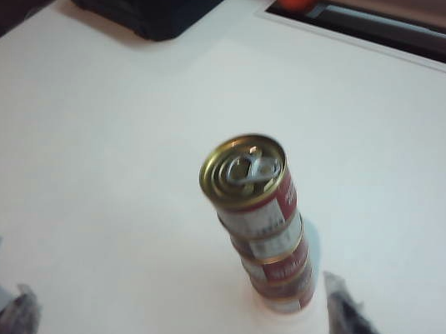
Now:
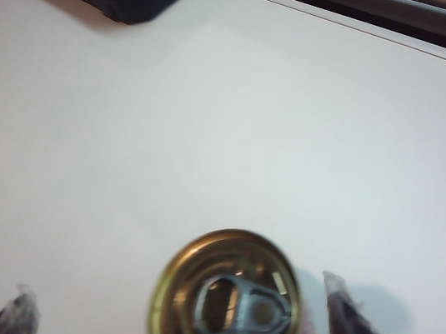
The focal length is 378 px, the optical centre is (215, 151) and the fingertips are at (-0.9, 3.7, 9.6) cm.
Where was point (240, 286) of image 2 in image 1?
[253, 160]
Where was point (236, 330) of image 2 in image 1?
[249, 177]
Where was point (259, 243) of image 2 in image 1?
[264, 141]
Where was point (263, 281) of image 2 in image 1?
[266, 156]
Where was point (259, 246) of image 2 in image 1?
[264, 144]
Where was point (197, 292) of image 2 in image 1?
[227, 165]
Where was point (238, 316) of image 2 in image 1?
[251, 172]
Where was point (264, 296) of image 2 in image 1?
[266, 162]
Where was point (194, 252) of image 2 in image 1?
[228, 146]
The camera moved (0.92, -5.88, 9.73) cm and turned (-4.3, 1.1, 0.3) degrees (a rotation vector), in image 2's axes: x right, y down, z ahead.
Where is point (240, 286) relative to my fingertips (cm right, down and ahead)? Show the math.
Same point in image 1: (253, 160)
Lens distortion: small
Corrected for the turn = (253, 160) rotated by (4.3, -1.1, -0.3) degrees = (246, 131)
Parallax in y = 131 - 286 = -155 px
Pixels from centre = 131 - 151 = -20 px
Depth = (focal length * move down - pixels from centre * move ahead) / parallax = (378 * (-5.88) - (-20) * 9.73) / (-155) = (-2222.64 - (-194.6)) / (-155) = -2028.04 / (-155) = 13.1 cm
Right of the camera = (x - centre x) * depth / focal length = (240 - 215) * 13.1 / 378 = 0.9 cm
Down from the camera = (y - centre y) * depth / focal length = (286 - 151) * 13.1 / 378 = 4.7 cm
From the fingertips = (right, down, depth) - fingertips = (0.9, 4.7, 13.1) - (-0.9, 3.7, 9.6) = (1.8, 1.0, 3.5) cm
Between the fingers? no
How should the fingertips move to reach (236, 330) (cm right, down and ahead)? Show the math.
Same point in image 1: (249, 177)
Lens distortion: small
Corrected for the turn = (249, 177) rotated by (4.3, -1.1, -0.3) degrees = (242, 148)
Parallax in y = 148 - 330 = -182 px
Pixels from centre = 148 - 151 = -3 px
Depth = (focal length * move down - pixels from centre * move ahead) / parallax = (378 * (-5.88) - (-3) * 9.73) / (-182) = (-2222.64 - (-29.19)) / (-182) = -2193.45 / (-182) = 12.1 cm
Right of the camera = (x - centre x) * depth / focal length = (236 - 215) * 12.1 / 378 = 0.7 cm
Down from the camera = (y - centre y) * depth / focal length = (330 - 151) * 12.1 / 378 = 5.7 cm
From the fingertips = (right, down, depth) - fingertips = (0.7, 5.7, 12.1) - (-0.9, 3.7, 9.6) = (1.6, 2.0, 2.5) cm
Between the fingers? no
